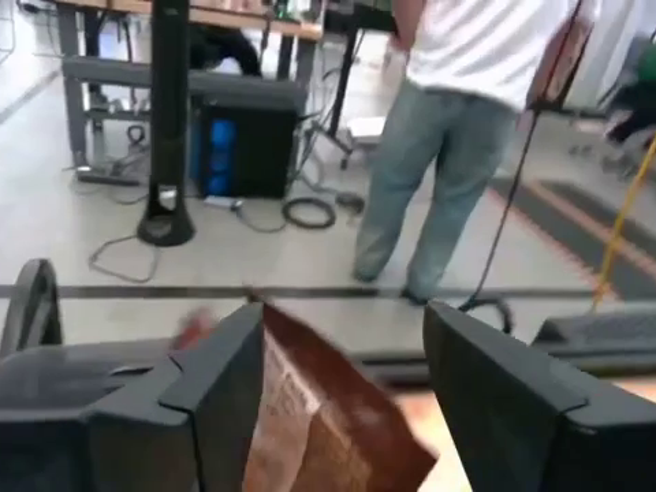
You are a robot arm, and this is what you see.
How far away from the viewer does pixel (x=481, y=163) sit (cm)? 142.6cm
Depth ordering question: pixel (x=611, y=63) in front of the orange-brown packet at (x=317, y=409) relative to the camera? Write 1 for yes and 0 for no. 0
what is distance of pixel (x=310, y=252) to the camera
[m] 1.941m
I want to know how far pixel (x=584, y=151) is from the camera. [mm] 4458mm
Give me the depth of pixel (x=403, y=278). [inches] 76.1in
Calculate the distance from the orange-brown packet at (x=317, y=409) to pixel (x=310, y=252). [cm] 182.0cm
